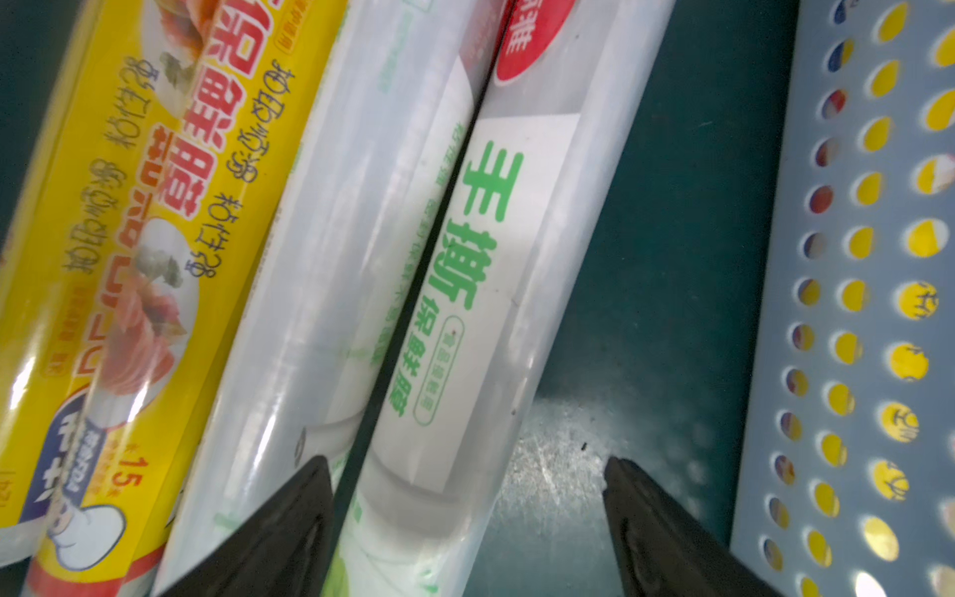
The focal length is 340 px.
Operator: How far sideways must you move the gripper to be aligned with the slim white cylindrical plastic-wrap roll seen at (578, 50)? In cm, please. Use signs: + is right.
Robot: 2.8
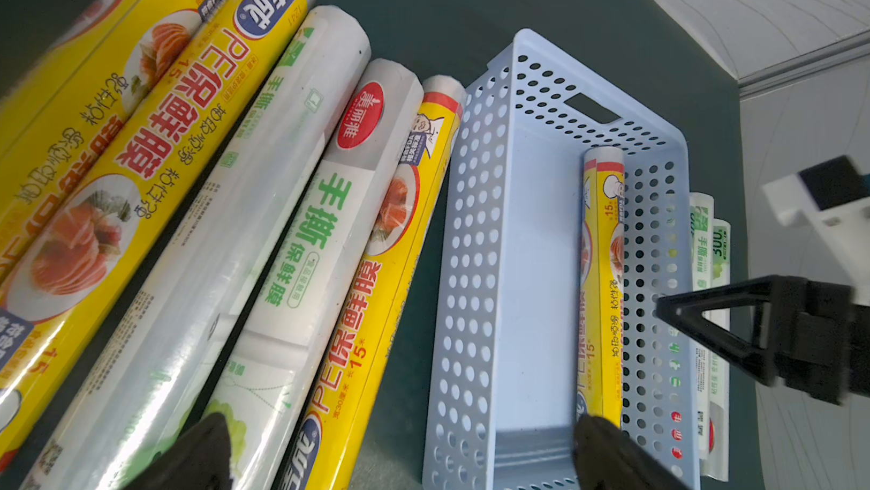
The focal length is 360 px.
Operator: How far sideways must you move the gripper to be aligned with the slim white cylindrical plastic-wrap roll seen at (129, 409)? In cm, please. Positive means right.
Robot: -12.3
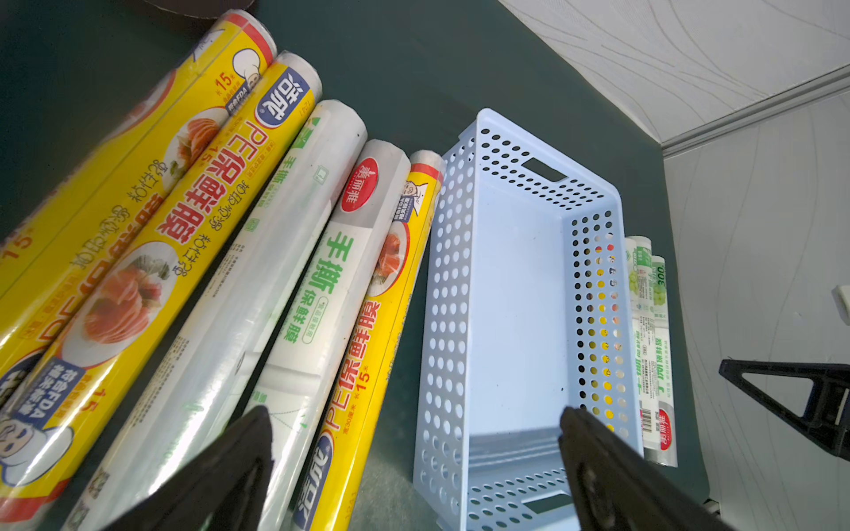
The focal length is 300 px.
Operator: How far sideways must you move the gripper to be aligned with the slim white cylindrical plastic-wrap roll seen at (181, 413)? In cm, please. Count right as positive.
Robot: -13.0
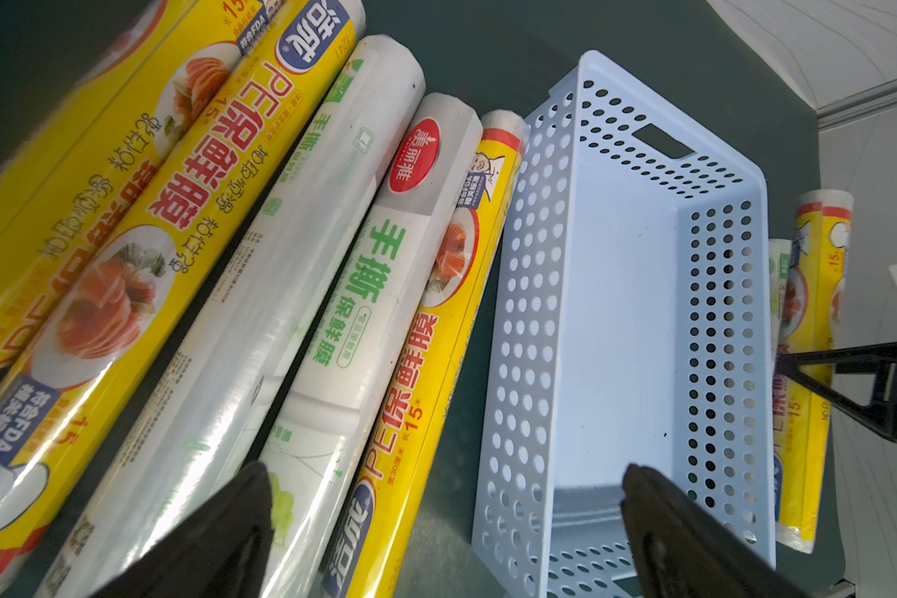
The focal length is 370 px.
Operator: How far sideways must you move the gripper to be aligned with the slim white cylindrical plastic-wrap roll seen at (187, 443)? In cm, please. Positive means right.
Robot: -11.1
